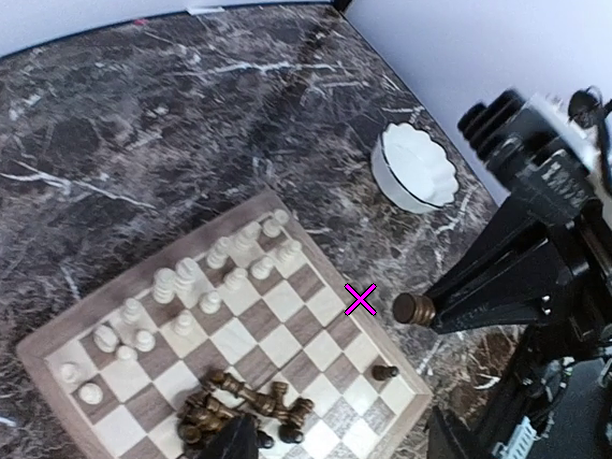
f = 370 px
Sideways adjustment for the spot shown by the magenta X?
Right: 2.3 centimetres.
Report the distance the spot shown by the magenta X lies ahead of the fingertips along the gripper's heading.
Around 25.4 centimetres.
